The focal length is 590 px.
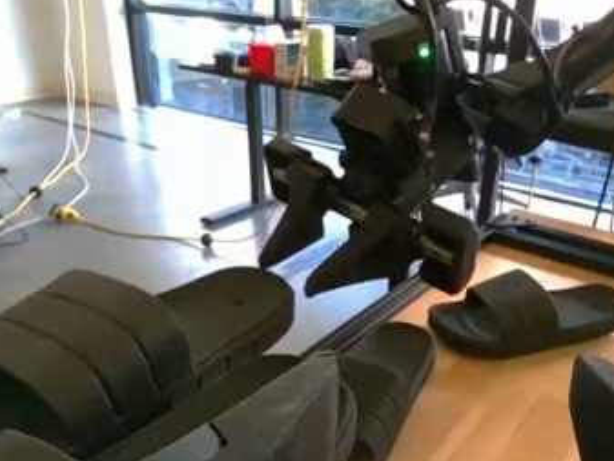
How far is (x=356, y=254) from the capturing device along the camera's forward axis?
1.342 feet

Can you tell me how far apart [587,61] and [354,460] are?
1.285 feet

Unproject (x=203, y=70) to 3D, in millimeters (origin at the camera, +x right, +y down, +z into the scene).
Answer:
(-460, -732, 2876)

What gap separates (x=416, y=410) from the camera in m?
0.513

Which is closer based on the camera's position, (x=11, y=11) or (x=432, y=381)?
(x=432, y=381)

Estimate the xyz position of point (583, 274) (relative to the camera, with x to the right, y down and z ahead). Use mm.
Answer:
(384, 59, 769)

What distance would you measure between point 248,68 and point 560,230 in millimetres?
2015

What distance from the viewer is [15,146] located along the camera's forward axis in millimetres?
4311

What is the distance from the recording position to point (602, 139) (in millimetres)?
1027

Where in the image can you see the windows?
(230, 15)

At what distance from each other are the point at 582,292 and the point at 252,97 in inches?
99.85

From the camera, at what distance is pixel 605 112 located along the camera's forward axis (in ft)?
3.479

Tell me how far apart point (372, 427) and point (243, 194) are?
316.3 centimetres

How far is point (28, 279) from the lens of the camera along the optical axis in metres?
2.635

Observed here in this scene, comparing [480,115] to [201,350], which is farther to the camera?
[480,115]

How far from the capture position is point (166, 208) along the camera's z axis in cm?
333.1

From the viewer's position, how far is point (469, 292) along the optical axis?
62.7 cm

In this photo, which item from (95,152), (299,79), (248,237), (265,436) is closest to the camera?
(265,436)
